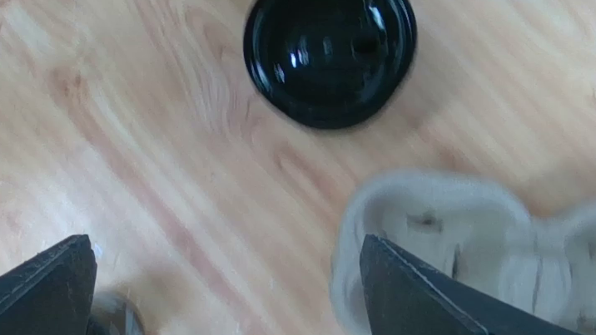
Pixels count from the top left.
Q: Need the closer of the grey pulp cup carrier at [565, 263] and point [138, 219] to the camera.
A: The grey pulp cup carrier at [565, 263]
Q: Estimate how far from the lens point [36, 36] is. Give it in cm. Round it.
A: 38 cm
Q: the depth at point [210, 258], in cm? Round it.
A: 38 cm
Q: Camera-wise, point [221, 36] or point [362, 223], which is closer?
A: Point [362, 223]
Q: What is the distance between the camera and point [551, 81], in cm? Round it.
A: 37 cm
Q: How far is it from point [138, 219] over to the grey pulp cup carrier at [565, 263], in cm? Round it.
A: 27 cm
Q: Length of the straight line joining point [551, 81] and point [221, 36], in cm? Round it.
A: 22 cm
